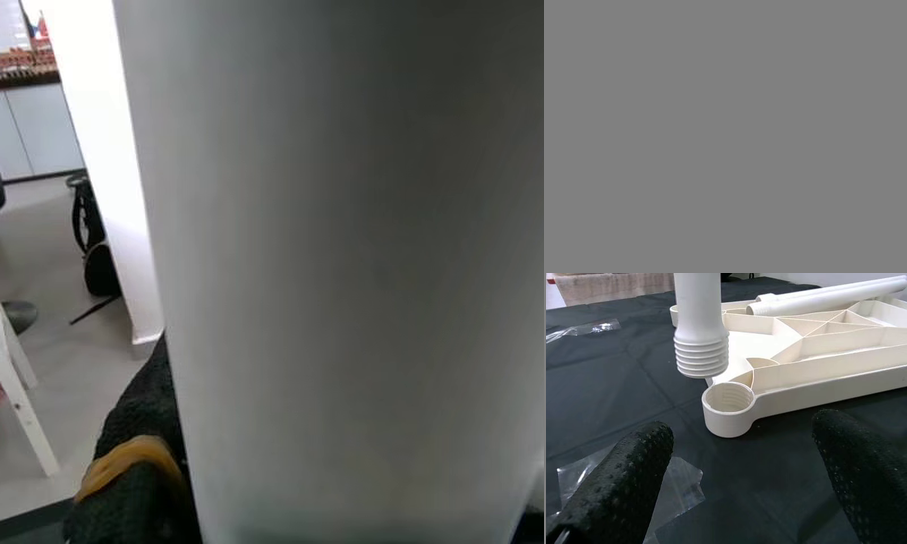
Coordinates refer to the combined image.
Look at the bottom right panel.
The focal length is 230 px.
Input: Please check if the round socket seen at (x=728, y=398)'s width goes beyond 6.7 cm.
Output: no
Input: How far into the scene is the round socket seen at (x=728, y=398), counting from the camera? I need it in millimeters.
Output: Around 259 mm.
